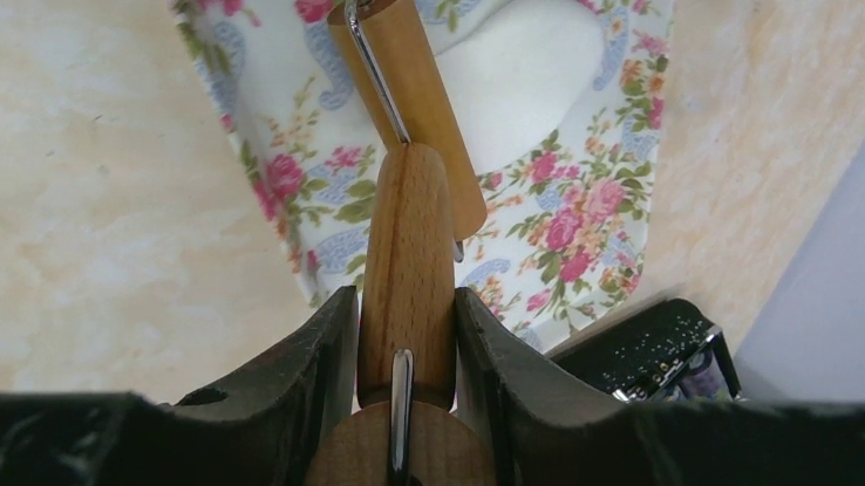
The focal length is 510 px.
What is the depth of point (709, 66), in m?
0.306
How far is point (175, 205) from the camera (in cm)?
19.2
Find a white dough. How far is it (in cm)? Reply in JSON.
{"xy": [516, 72], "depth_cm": 23.1}
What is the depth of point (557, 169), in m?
0.285
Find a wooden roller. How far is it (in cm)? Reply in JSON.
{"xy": [406, 322], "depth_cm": 12.0}
